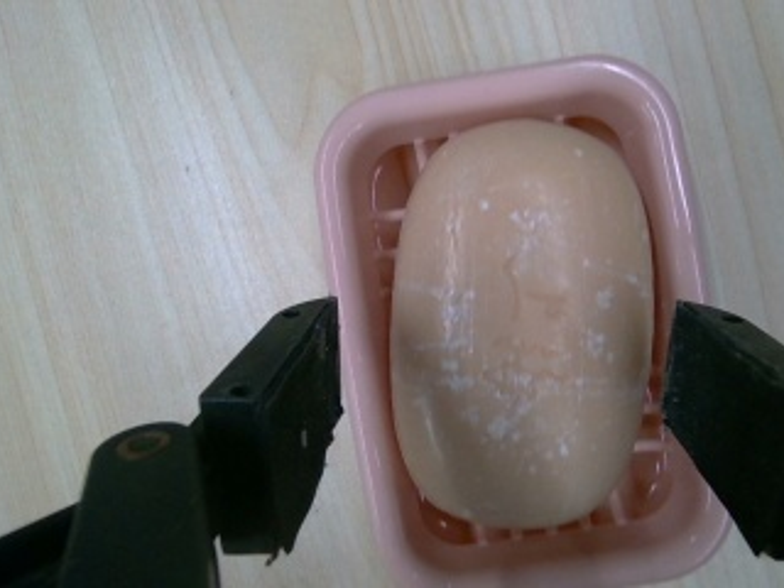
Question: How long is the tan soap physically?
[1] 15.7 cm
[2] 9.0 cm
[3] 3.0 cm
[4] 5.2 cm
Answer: [2]

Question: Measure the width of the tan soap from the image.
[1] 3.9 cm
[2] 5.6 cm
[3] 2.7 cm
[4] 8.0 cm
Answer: [2]

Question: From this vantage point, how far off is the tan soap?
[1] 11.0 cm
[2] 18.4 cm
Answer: [1]

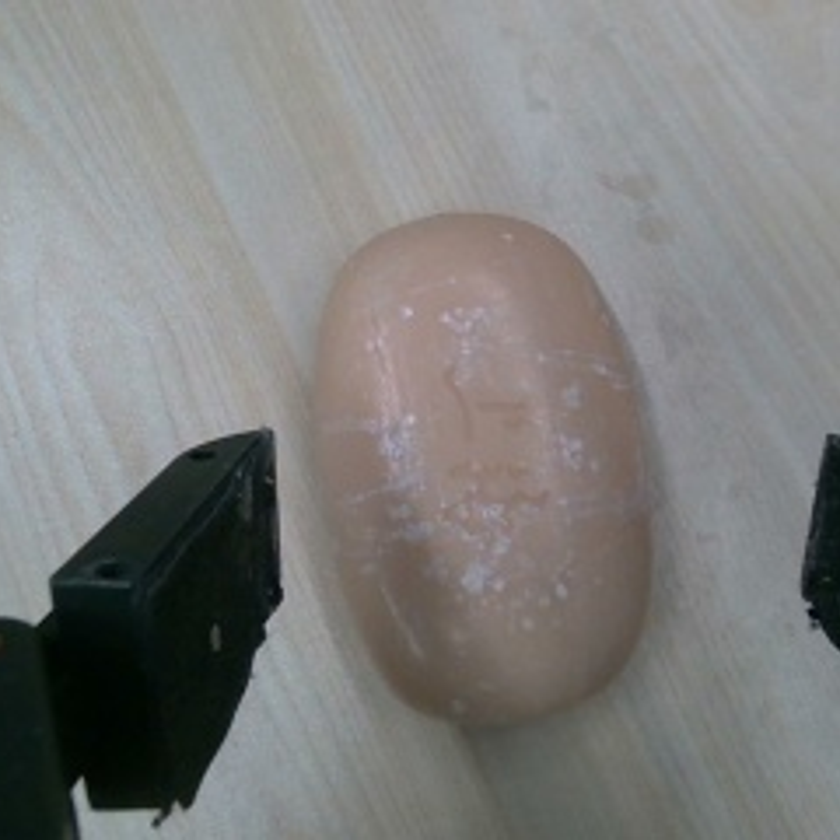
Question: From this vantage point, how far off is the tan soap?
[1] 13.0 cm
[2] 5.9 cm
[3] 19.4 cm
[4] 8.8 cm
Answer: [1]

